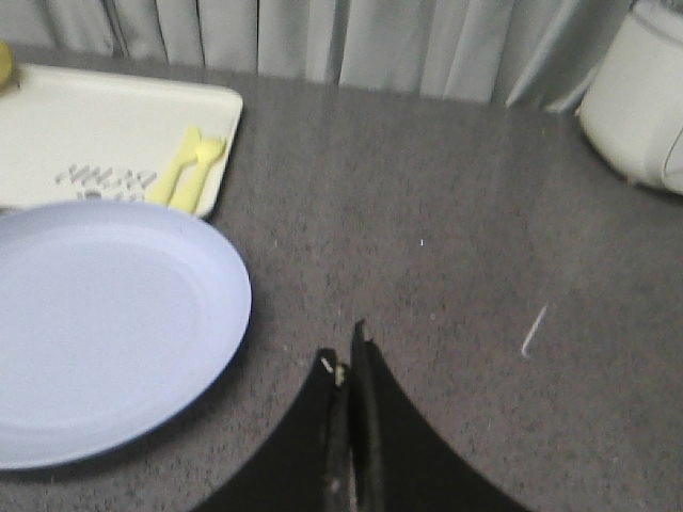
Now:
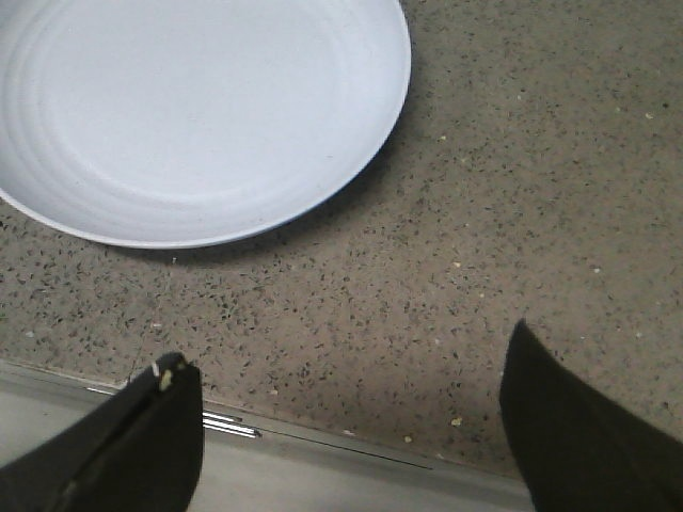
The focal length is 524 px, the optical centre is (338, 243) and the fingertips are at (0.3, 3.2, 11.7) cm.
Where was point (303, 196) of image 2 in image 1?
[169, 406]
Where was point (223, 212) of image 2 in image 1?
[99, 430]
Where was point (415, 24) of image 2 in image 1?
[259, 269]
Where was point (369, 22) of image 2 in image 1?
[222, 272]
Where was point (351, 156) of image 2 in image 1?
[209, 369]
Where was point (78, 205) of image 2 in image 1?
out of view
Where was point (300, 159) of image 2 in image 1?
[167, 377]
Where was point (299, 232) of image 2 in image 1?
[167, 438]
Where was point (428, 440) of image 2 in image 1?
out of view
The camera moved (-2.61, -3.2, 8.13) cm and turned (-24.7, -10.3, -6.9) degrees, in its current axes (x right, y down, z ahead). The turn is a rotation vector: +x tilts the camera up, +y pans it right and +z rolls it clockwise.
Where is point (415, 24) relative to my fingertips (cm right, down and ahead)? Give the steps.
Same point in image 1: (259, 269)
Lens distortion: small
With the camera's turn undone = (259, 269) rotated by (24.7, 10.3, 6.9) degrees = (364, 29)
Shift in x = 364 − 415 = -51 px
Pixels from centre = 364 − 338 = 26 px
Depth = (focal length × move right − pixels from centre × move ahead) / shift = (524 × (-2.61) − 26 × 8.13) / (-51) = (-1367.64 − 211.38) / (-51) = -1579.02 / (-51) = 31.0 cm
Right of the camera = (x − centre x) × depth / focal length = (415 − 338) × 31.0 / 524 = 4.6 cm
Down from the camera = (y − centre y) × depth / focal length = (24 − 243) × 31.0 / 524 = -13.0 cm
Offset = (right, down, depth) − fingertips = (4.6, -13.0, 31.0) − (0.3, 3.2, 11.7) = (4.3, -16.2, 19.3) cm
Between the fingers? no
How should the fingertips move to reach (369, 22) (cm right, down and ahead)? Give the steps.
Same point in image 1: (222, 272)
Lens distortion: small
With the camera's turn undone = (222, 272) rotated by (24.7, 10.3, 6.9) degrees = (326, 29)
Shift in x = 326 − 369 = -43 px
Pixels from centre = 326 − 338 = -12 px
Depth = (focal length × move right − pixels from centre × move ahead) / shift = (524 × (-2.61) − (-12) × 8.13) / (-43) = (-1367.64 − (-97.56)) / (-43) = -1270.08 / (-43) = 29.5 cm
Right of the camera ≈ 1.8 cm
Down from the camera ≈ -12.3 cm
Offset = (right, down, depth) − fingertips = (1.8, -12.3, 29.5) − (0.3, 3.2, 11.7) = (1.5, -15.5, 17.8) cm
Between the fingers? no
